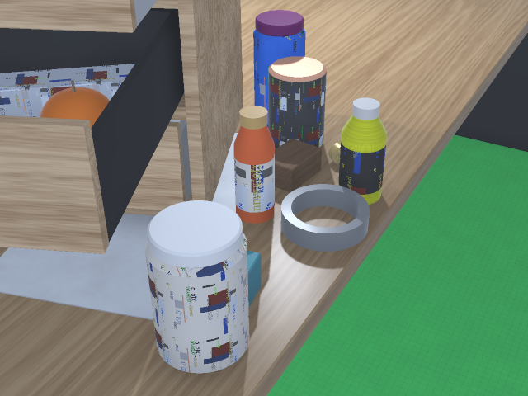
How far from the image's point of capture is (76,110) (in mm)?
611

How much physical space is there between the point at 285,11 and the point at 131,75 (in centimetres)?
42.0

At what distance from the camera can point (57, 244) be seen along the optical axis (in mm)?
540

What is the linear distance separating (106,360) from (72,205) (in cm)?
18.8

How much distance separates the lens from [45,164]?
50.1 cm

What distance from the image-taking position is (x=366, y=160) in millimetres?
814

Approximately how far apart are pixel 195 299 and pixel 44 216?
0.441 ft

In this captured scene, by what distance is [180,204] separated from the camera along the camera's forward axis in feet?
2.01

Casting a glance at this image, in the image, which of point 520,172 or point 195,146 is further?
point 520,172

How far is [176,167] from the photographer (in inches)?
30.55

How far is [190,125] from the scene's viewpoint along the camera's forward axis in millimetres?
758

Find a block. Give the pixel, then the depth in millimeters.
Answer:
[295,164], 862 millimeters

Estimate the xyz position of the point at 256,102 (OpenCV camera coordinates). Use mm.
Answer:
(-11, -133, 1004)

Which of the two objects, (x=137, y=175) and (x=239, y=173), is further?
(x=239, y=173)

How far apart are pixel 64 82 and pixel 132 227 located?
0.607 feet

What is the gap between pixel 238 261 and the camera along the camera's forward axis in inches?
22.78

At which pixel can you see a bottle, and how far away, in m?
(363, 150), 0.807 m

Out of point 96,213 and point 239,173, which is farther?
point 239,173

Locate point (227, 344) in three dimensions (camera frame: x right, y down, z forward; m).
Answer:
(-0.031, 0.125, 0.612)
